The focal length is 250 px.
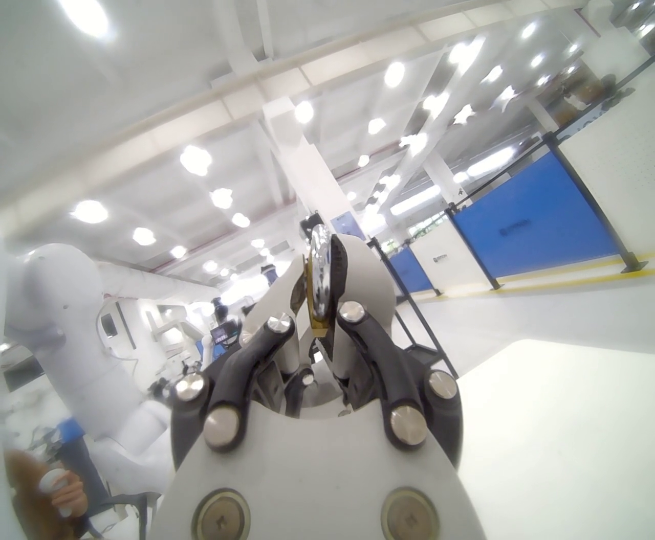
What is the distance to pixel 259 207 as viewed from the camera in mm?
5110

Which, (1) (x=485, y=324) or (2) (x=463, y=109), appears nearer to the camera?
(1) (x=485, y=324)

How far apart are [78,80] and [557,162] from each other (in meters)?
4.29

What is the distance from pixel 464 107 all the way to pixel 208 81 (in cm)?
464.3

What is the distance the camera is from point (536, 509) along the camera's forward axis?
0.24 metres

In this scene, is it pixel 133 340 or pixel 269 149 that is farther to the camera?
pixel 133 340

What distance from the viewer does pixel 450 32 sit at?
3108 millimetres

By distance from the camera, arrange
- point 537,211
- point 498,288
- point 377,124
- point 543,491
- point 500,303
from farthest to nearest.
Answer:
point 377,124, point 498,288, point 500,303, point 537,211, point 543,491

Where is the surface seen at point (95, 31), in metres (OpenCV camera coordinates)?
(-2.024, -2.018, 1.909)

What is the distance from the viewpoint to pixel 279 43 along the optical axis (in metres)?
2.84

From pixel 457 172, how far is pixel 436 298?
3.62 m

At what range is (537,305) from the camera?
204.0 cm

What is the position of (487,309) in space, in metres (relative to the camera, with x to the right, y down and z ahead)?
(1.774, 0.541, 2.610)

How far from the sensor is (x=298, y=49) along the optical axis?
301.0cm

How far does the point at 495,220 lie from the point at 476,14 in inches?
124.12

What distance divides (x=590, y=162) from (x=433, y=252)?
2.26m

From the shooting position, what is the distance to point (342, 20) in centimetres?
291.2

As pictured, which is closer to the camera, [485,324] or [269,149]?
[485,324]

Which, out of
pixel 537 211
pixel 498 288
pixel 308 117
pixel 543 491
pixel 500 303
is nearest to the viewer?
pixel 543 491

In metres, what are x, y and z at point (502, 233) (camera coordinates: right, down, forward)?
(1.890, -0.268, 2.542)

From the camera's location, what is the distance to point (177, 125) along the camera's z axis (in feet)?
8.96

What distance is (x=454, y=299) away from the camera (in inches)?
141.64

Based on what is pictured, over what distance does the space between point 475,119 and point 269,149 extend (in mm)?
4577
